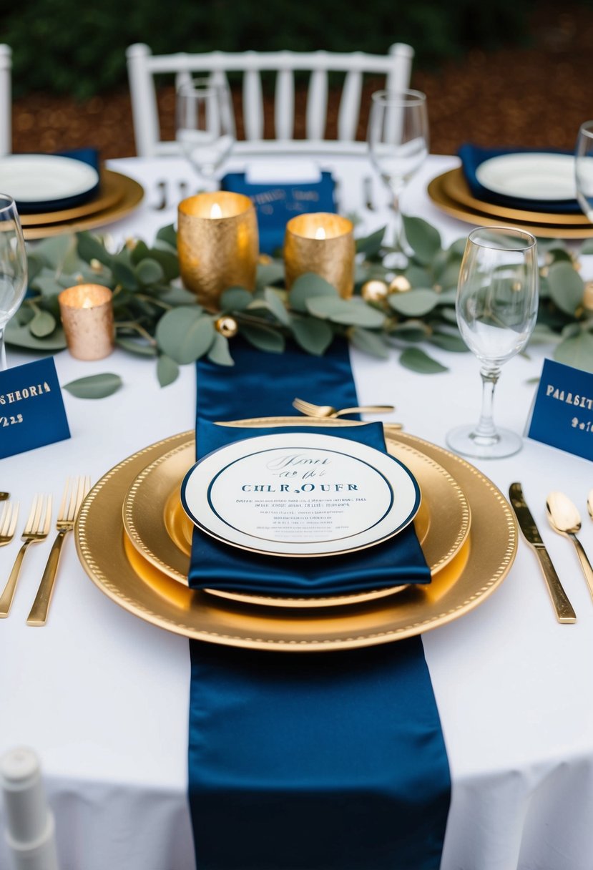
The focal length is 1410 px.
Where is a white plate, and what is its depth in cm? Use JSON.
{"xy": [299, 495], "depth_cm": 110.0}
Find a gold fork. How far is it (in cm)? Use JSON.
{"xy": [53, 560], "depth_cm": 112.0}
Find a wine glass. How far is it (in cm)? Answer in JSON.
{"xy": [494, 323], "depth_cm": 123.8}
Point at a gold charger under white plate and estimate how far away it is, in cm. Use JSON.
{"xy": [297, 623], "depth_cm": 101.2}
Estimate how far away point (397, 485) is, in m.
1.120
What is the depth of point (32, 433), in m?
1.296
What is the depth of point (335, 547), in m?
1.043
